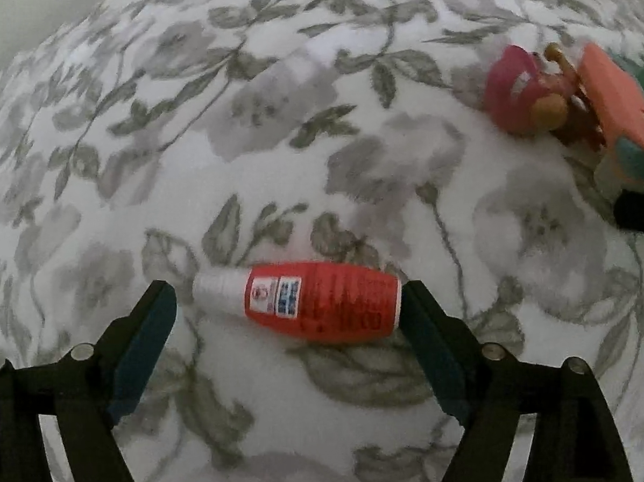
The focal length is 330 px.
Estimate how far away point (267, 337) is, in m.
0.119
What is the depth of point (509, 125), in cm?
12.5
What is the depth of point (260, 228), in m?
0.140
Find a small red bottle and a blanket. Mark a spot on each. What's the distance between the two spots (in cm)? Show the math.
Small red bottle: at (319, 304), depth ≈ 10.1 cm
Blanket: at (287, 70), depth ≈ 16.6 cm
Gap in the image plane ≈ 10.2 cm
Depth gap = 16.6 - 10.1 = 6.5 cm
Total distance = sqrt(gap in the image plane^2 + depth gap^2) = sqrt(10.2^2 + 6.5^2) = 12.1 cm
